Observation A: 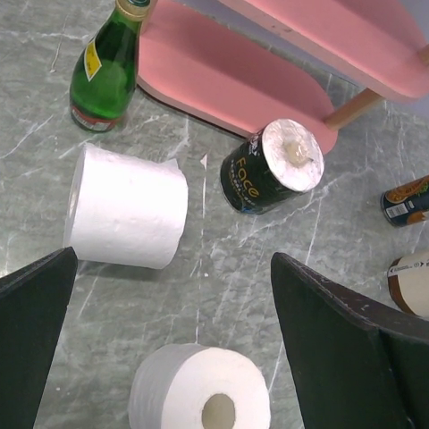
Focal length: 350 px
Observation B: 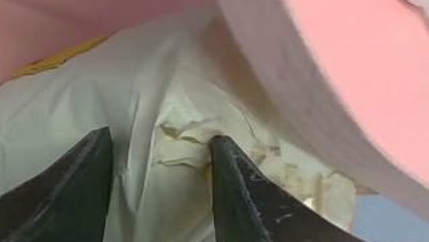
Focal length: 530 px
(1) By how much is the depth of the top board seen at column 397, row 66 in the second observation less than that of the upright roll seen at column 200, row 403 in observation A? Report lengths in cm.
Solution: 16.3 centimeters
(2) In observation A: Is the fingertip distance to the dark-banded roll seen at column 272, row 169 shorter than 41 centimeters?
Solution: yes
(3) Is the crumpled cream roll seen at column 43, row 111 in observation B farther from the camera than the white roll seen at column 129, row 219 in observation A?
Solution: no
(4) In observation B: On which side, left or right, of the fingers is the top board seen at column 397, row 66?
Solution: right
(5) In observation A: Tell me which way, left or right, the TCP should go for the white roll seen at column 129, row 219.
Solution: left
